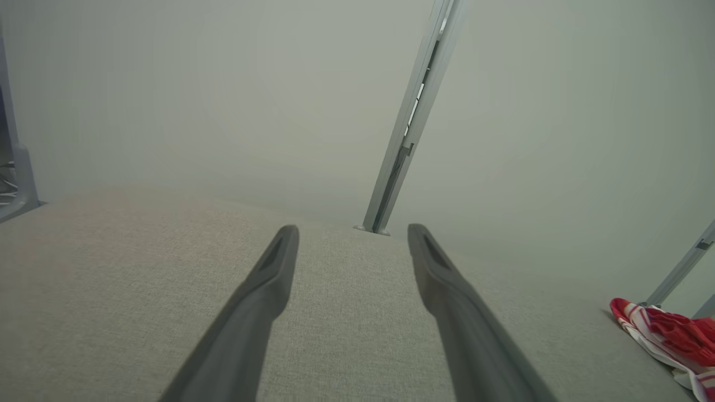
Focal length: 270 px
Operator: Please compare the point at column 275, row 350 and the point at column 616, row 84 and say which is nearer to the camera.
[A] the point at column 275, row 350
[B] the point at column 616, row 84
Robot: A
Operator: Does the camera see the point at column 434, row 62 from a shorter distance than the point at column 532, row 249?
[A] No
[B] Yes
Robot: B
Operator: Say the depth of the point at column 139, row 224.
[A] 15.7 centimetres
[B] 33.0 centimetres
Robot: B
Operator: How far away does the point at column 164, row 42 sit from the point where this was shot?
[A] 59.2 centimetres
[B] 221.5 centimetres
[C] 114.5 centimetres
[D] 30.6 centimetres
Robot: A
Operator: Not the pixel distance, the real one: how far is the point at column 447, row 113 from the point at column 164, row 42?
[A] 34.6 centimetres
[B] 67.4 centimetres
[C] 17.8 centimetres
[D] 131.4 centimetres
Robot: B
